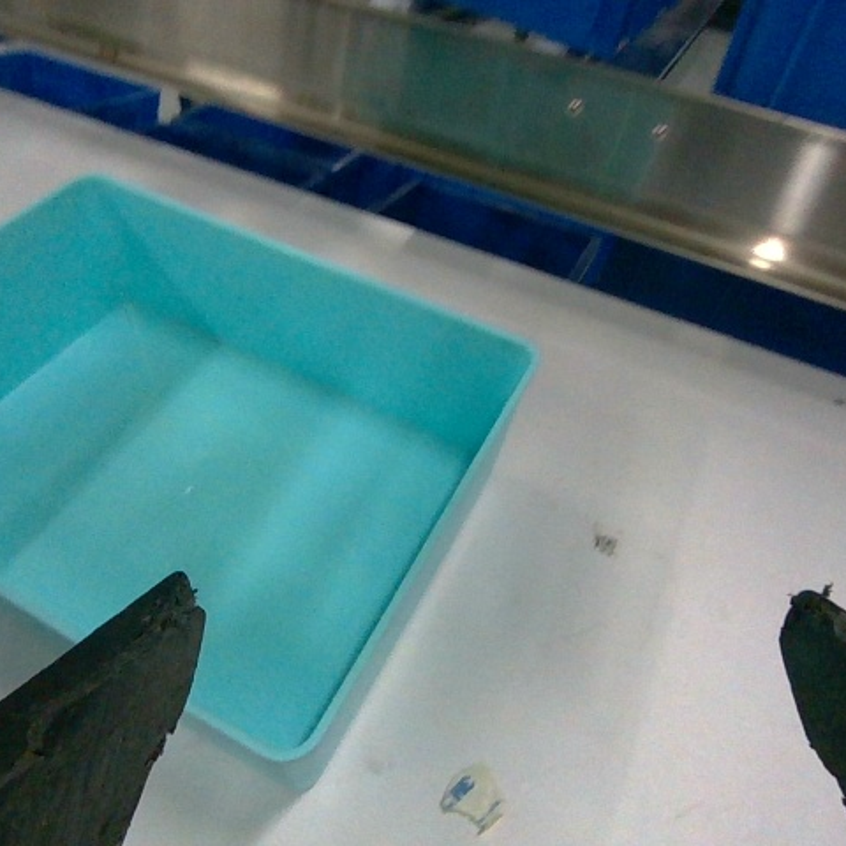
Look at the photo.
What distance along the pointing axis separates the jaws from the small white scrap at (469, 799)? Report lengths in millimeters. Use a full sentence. Moving straight along its axis, the tool tip reaches the level of the small white scrap at (469, 799) after 119 mm.
